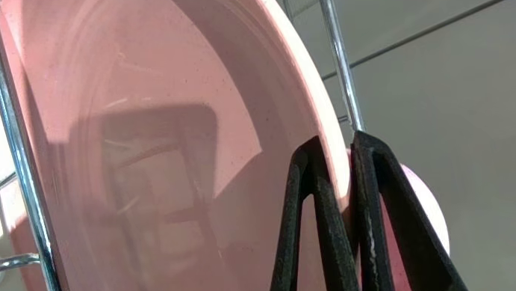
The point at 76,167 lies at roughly 21.8 centimeters from the camera.
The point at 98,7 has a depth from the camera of 19.3 centimeters.
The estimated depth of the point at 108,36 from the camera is 19.7 centimeters.
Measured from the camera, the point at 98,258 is 21.8 centimeters away.
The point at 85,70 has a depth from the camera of 20.7 centimeters.
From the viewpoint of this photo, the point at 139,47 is 19.1 centimeters away.
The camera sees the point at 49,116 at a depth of 21.8 centimeters.
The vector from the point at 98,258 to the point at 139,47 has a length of 9.4 centimeters.
